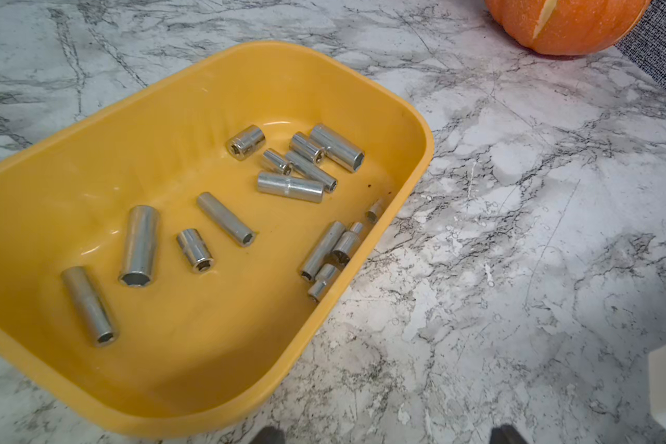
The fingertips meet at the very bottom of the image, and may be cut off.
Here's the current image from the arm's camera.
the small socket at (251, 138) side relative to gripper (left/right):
left
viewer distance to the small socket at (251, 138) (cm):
26
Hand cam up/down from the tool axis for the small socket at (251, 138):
up
